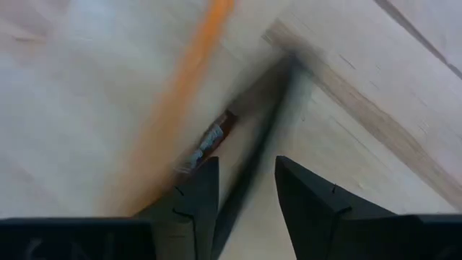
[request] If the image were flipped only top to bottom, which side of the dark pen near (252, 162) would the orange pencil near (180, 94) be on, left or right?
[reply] left
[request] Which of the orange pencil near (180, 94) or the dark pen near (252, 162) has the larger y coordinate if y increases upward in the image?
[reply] the orange pencil
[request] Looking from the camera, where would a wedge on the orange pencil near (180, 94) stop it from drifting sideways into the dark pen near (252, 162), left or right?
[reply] right
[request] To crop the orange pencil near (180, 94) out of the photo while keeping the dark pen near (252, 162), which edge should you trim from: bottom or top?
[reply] top
